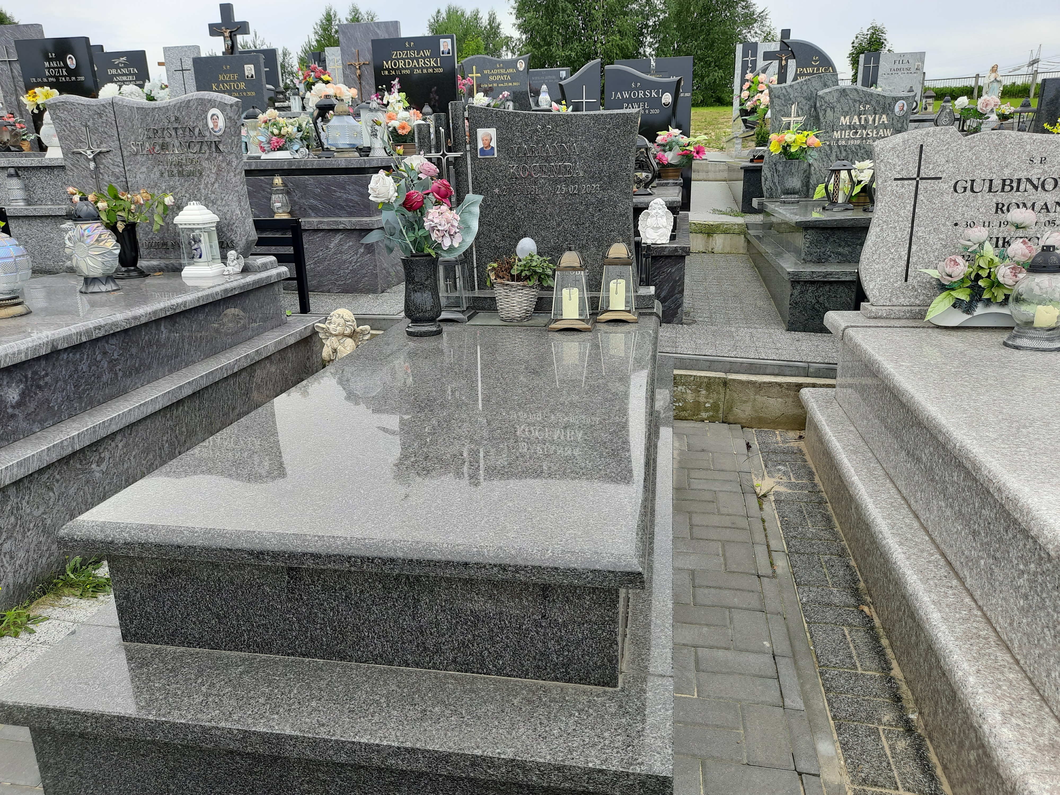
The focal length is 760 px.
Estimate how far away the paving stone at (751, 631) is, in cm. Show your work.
Opposite edges: (750, 610), (750, 651)
Actual size ≈ 11.5 cm
Size in pixels = 651 - 610 = 41 px
Distance from the camera = focal length * actual size / size in pixels = 760 * 11.5 / 41 = 213.2 cm
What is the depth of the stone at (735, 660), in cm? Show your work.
Opposite edges: (695, 659), (775, 665)
Actual size ≈ 21.1 cm
Size in pixels = sqrt((775 - 695)^2 + (665 - 659)^2) = 80 px
Distance from the camera = focal length * actual size / size in pixels = 760 * 21.1 / 80 = 200.5 cm
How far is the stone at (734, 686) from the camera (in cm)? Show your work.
Opposite edges: (696, 685), (780, 692)
Actual size ≈ 21.2 cm
Size in pixels = sqrt((780 - 696)^2 + (692 - 685)^2) = 84 px
Distance from the camera = focal length * actual size / size in pixels = 760 * 21.2 / 84 = 191.8 cm
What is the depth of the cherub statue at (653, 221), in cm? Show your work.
Opposite edges: (656, 197), (656, 244)
Actual size ≈ 26.5 cm
Size in pixels = 244 - 197 = 47 px
Distance from the camera = focal length * actual size / size in pixels = 760 * 26.5 / 47 = 428.5 cm
